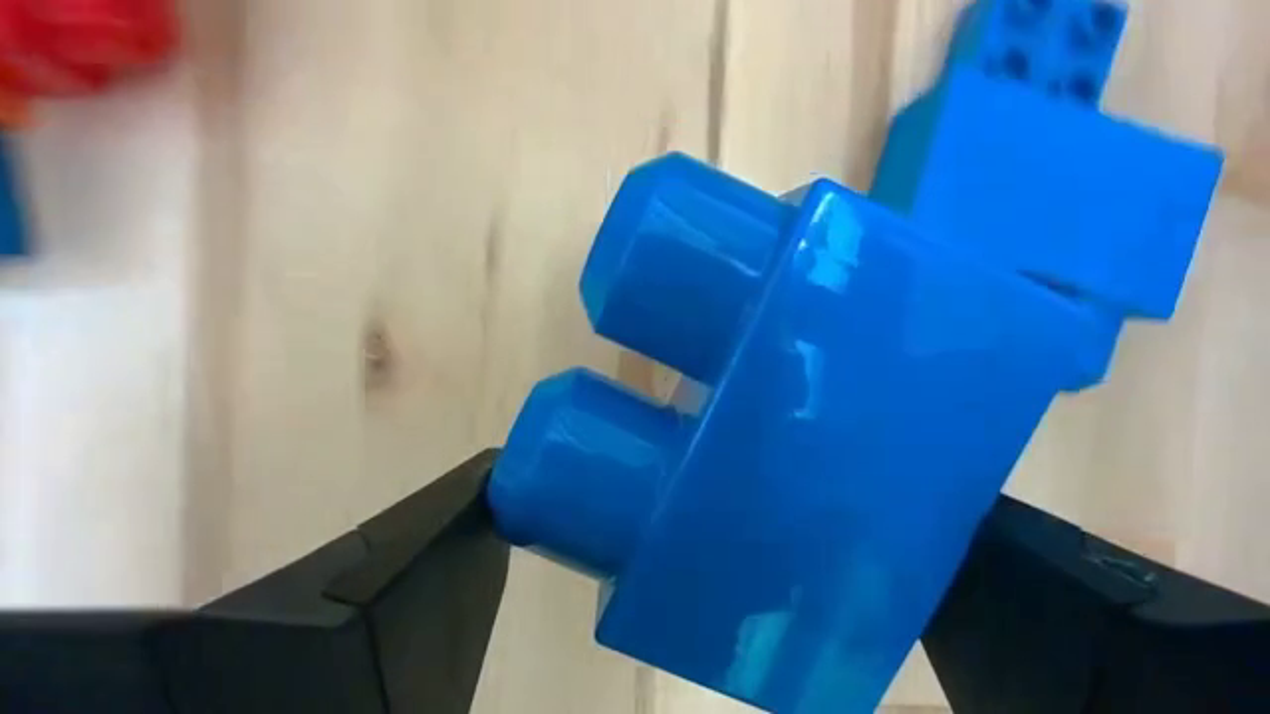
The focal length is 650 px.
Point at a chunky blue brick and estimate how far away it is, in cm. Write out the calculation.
Position in the image: (834, 437)
Endpoints: (659, 666), (882, 209)
Size in pixels = √((882 − 659)² + (666 − 209)²) = 509 px
Physical size ≈ 6.1 cm
Depth = focal length × physical size / size in pixels = 650 × 6.1 / 509 = 7.8 cm
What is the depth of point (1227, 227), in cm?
16.9
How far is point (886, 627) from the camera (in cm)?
7.9
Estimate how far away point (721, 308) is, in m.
0.07
